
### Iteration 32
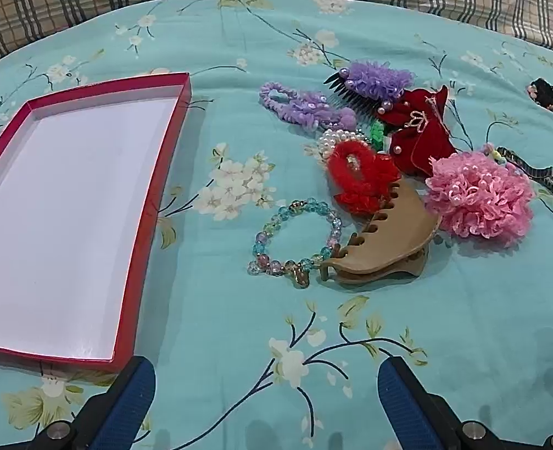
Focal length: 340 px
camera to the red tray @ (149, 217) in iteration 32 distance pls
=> 22.3 cm

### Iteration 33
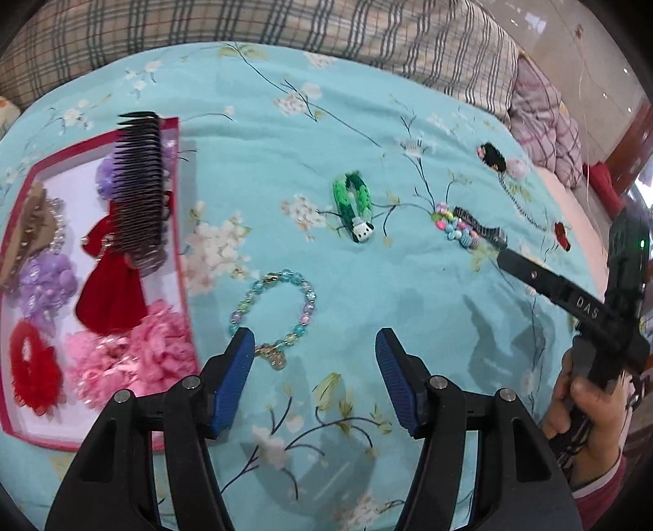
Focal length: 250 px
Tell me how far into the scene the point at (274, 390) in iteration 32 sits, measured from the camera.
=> 16.5 cm
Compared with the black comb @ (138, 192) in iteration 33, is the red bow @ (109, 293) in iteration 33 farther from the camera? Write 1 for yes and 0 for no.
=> 0

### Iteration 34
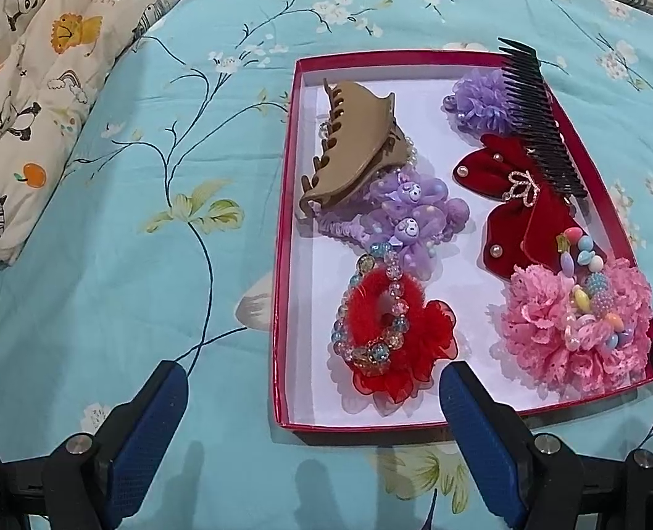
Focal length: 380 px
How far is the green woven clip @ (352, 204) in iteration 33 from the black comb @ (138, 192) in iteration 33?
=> 20.0 cm
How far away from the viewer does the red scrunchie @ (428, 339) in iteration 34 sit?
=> 17.4 cm
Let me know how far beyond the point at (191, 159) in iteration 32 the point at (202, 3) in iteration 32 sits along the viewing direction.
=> 12.5 cm
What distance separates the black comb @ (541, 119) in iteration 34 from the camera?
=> 23.0 cm
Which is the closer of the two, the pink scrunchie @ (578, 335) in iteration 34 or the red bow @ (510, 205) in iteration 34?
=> the pink scrunchie
